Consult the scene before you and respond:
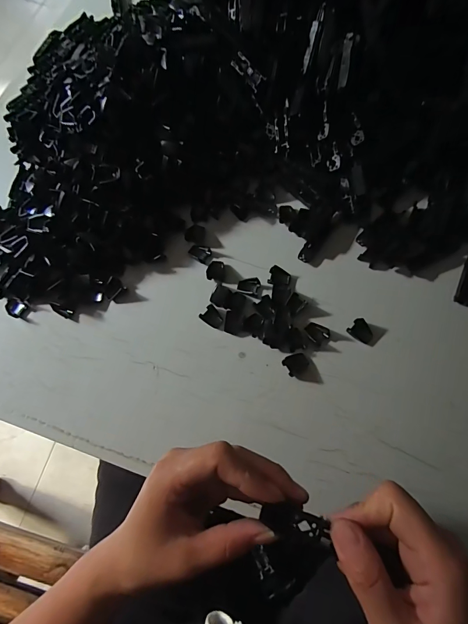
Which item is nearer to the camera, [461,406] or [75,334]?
[461,406]

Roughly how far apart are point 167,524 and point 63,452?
2.547ft

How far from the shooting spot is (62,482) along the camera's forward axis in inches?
33.10

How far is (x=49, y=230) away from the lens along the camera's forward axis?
0.376 meters

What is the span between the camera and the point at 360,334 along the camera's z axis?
0.354 metres

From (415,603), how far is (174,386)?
24.0 cm

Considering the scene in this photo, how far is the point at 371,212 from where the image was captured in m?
0.397

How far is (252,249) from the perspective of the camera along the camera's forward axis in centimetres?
39.8

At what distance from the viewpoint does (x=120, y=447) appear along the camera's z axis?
1.098ft

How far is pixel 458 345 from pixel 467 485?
0.127 m

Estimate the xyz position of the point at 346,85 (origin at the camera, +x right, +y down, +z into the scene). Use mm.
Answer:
(124, -250, 388)

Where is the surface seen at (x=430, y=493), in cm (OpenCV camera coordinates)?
(17.3, 15.9, 30.9)

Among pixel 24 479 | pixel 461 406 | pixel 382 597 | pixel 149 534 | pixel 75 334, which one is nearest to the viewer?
pixel 382 597

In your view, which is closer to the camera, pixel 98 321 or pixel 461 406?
pixel 461 406

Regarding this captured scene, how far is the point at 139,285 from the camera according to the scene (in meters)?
0.387

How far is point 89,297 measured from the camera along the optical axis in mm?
376

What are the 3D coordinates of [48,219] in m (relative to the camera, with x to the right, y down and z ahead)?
(-0.201, -0.099, 0.380)

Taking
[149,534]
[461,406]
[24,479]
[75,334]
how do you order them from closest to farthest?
[149,534]
[461,406]
[75,334]
[24,479]

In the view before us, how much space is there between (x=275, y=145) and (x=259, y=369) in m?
0.252

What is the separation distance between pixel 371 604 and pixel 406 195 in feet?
1.244

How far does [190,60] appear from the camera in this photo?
0.383 meters

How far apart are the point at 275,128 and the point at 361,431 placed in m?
0.333

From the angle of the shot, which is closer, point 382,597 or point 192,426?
point 382,597
